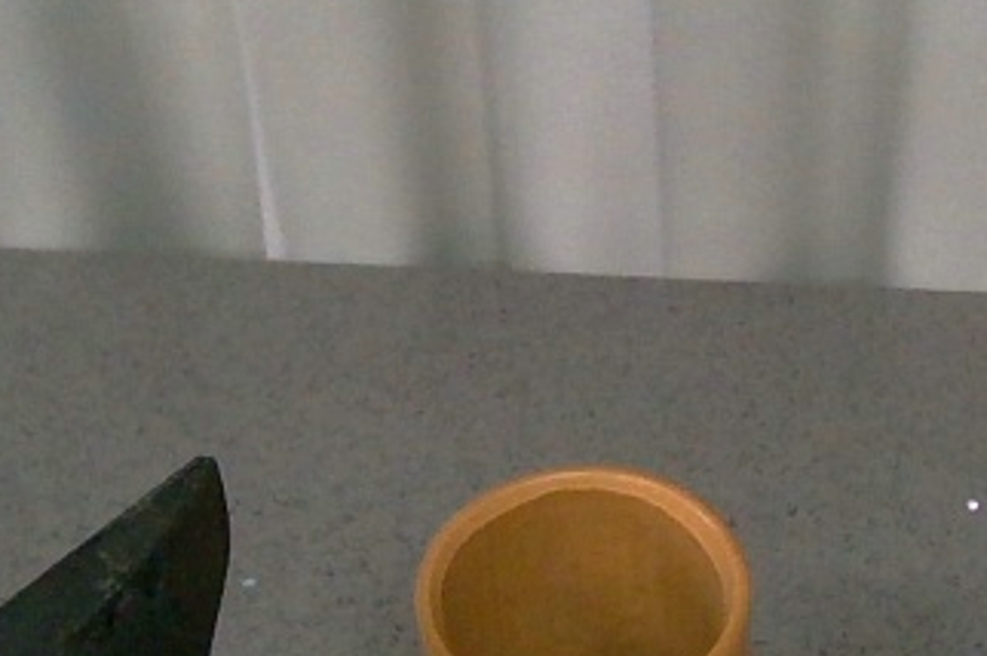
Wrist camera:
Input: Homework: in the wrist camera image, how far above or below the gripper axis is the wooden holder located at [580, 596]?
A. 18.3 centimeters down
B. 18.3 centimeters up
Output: A.
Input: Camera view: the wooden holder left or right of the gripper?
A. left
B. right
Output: A.
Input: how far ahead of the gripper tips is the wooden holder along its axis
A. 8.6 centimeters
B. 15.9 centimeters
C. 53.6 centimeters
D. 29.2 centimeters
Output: B.
